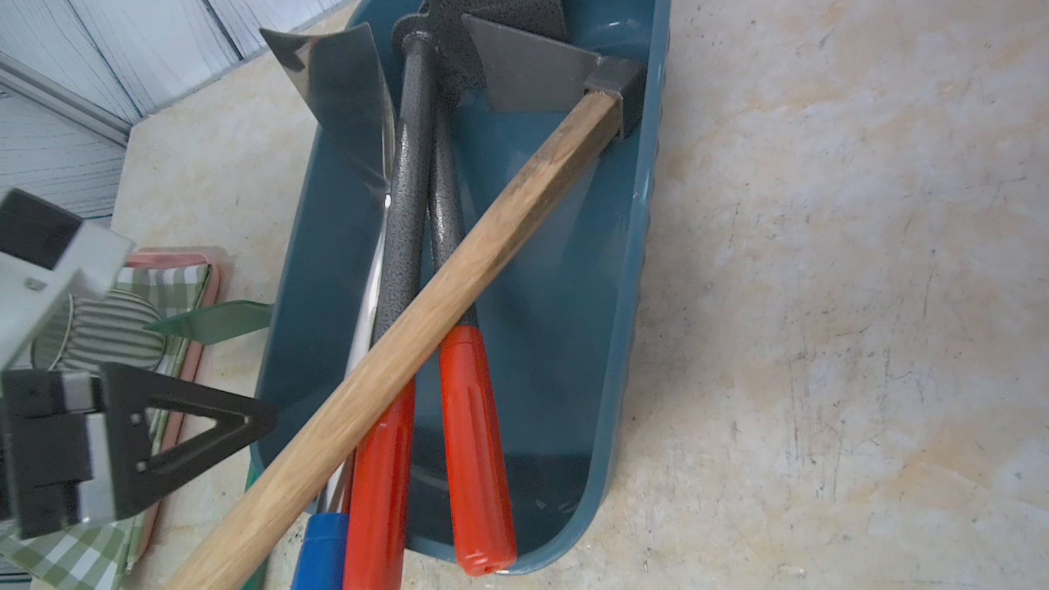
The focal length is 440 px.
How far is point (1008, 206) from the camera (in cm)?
20.3
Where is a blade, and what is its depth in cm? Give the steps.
Position in the image: (332, 64)
Edge pixels: (317, 120), (384, 77)
Size in the image = √((384 - 317)² + (120 - 77)²) = 80 px
Actual size ≈ 5.1 cm
Depth = focal length × actual size / size in the image = 440 × 5.1 / 80 = 28.1 cm
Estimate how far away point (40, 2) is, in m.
0.550
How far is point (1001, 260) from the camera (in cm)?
20.0
